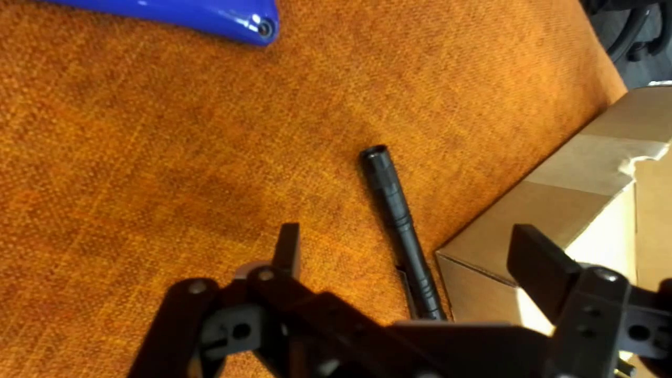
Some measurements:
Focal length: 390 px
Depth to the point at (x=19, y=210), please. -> Approximately 12.3 centimeters.
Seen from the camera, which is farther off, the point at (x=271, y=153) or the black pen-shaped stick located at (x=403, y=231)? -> The black pen-shaped stick located at (x=403, y=231), by depth.
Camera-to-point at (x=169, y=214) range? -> It's roughly 14.8 centimeters from the lens.
